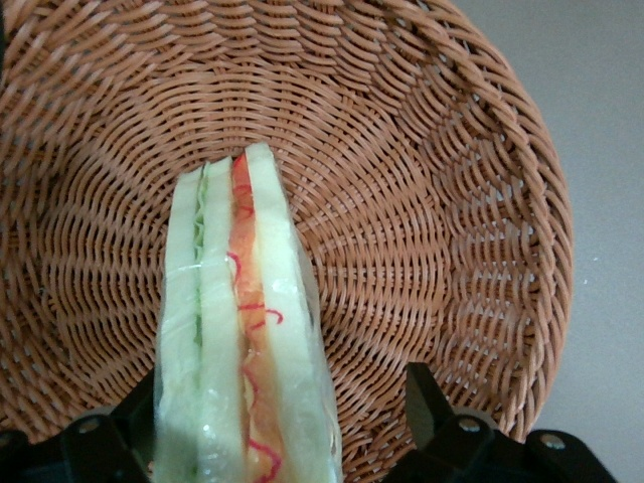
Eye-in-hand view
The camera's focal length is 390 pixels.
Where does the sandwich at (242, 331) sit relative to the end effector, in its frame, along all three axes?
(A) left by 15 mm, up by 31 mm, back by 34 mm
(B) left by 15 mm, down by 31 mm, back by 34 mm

(A)

